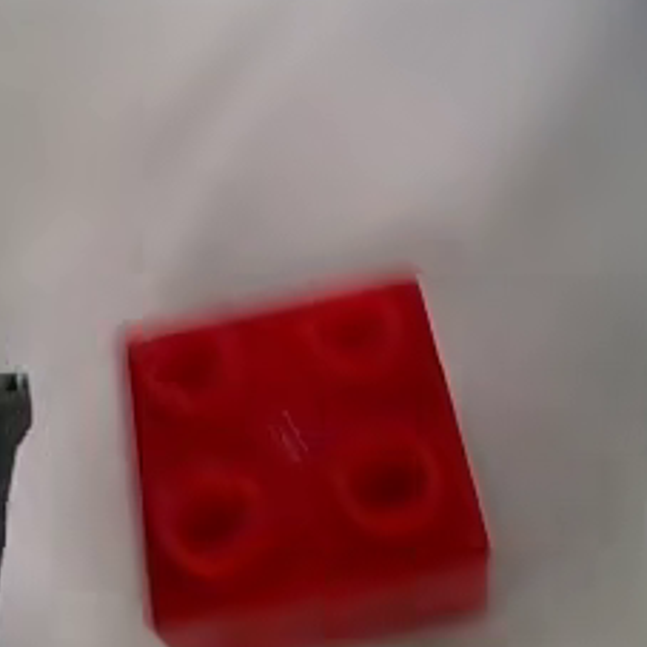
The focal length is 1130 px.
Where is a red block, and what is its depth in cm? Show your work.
Pixel: (303, 468)
Edge pixels: (139, 512), (459, 441)
Size in the image = sqrt((459 - 139)^2 + (512 - 441)^2) = 328 px
True size: about 3.2 cm
Distance = focal length * true size / size in the image = 1130 * 3.2 / 328 = 11.0 cm
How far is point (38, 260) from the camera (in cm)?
15.4
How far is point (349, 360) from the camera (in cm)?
11.4
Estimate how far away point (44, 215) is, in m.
0.158
